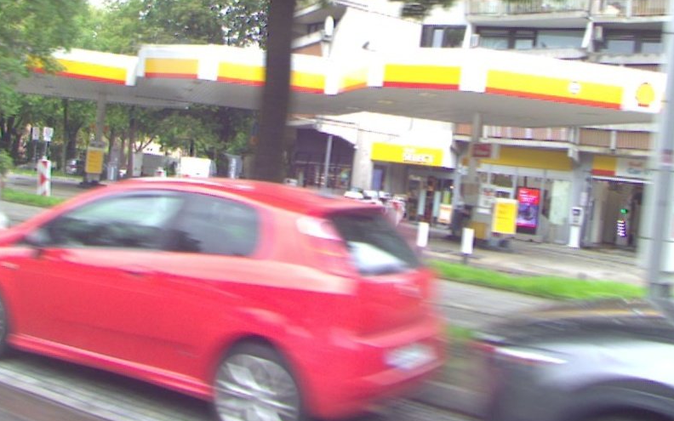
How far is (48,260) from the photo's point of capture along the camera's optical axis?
5.74 metres

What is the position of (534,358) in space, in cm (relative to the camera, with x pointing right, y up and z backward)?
(94, -68, -406)

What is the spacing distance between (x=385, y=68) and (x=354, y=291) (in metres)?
18.5

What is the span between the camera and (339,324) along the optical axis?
4.76 metres

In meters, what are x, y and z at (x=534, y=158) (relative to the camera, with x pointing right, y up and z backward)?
(9.12, 2.32, -39.45)

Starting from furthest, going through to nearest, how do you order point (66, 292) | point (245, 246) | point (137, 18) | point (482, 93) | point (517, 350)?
point (137, 18), point (482, 93), point (66, 292), point (245, 246), point (517, 350)

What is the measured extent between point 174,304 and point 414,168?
37.3 meters

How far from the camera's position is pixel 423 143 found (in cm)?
4055

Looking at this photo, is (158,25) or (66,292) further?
(158,25)

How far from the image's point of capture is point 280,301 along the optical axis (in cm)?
484

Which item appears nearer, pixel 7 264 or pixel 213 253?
pixel 213 253

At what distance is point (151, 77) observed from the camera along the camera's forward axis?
2718 cm

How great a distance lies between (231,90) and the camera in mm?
30083

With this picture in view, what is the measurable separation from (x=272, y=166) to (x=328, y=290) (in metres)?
3.69

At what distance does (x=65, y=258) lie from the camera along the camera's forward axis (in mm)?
5678

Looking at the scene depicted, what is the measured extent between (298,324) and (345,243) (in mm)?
534

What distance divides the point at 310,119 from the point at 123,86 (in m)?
9.34

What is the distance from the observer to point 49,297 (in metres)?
5.71

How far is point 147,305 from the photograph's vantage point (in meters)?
5.29

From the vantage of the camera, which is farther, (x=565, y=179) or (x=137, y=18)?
(x=137, y=18)

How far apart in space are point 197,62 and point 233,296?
22.1 meters

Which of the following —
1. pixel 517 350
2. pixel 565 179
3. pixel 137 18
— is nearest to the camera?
pixel 517 350

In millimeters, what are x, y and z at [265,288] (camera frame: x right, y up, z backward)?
(-418, -438, -4885)
